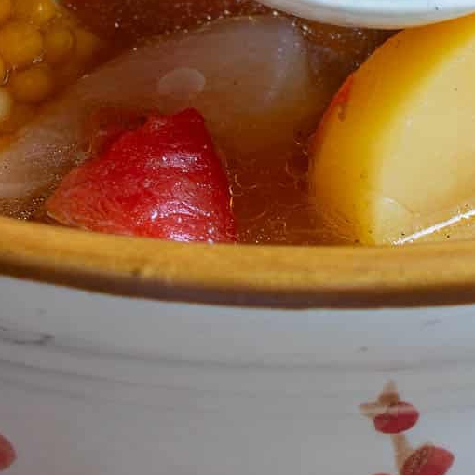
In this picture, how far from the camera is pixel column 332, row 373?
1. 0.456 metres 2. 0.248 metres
2.
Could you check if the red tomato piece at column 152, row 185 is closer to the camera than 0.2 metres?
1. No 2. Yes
1.
